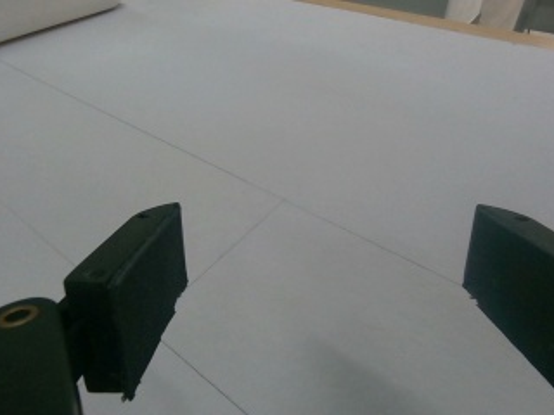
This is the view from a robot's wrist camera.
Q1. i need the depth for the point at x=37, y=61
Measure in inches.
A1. 13.9 inches

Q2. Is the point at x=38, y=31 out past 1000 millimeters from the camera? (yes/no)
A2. no

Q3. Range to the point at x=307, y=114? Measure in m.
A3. 0.265 meters

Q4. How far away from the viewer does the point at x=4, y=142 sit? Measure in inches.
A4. 10.1 inches

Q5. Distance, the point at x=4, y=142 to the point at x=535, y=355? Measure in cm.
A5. 30.6 centimeters

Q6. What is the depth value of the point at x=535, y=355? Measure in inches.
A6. 2.9 inches

